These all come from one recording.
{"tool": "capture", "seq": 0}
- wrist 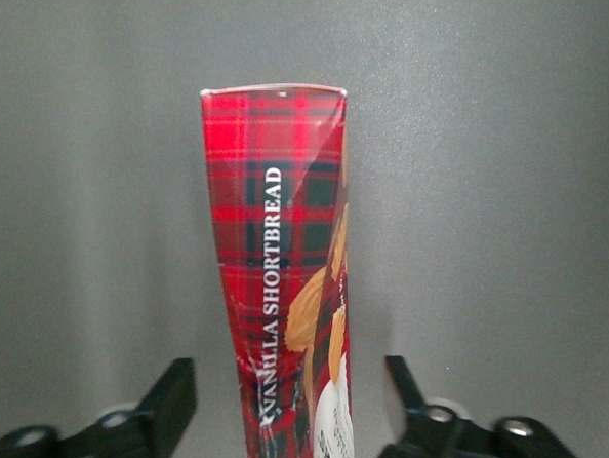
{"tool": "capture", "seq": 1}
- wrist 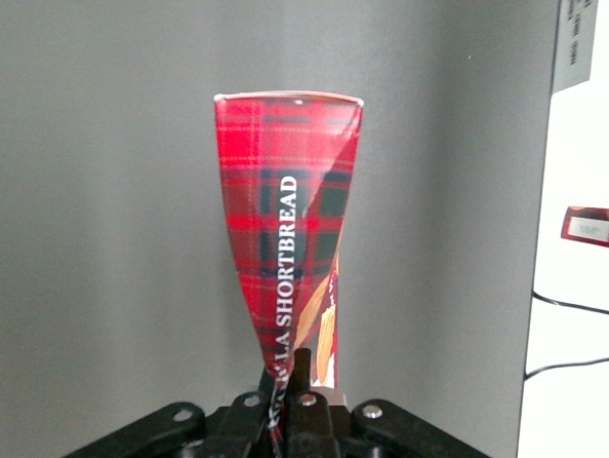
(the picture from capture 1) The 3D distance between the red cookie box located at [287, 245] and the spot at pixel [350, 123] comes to 36 mm.
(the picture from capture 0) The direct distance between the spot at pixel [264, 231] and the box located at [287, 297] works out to 20 mm.
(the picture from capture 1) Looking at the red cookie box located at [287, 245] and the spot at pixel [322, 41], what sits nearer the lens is the red cookie box located at [287, 245].
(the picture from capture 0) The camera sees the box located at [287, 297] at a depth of 113 mm.
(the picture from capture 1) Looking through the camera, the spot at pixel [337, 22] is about 408 mm away.
